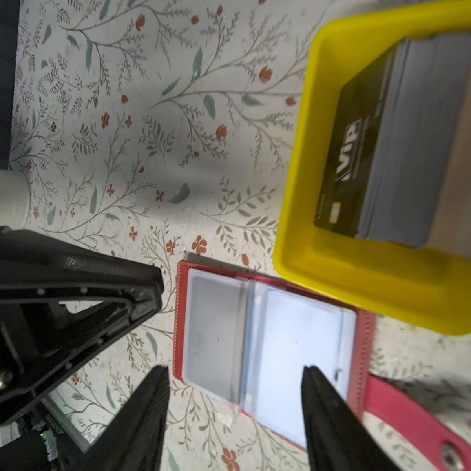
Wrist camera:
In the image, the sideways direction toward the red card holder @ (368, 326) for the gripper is right.
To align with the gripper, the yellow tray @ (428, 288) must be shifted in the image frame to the left.
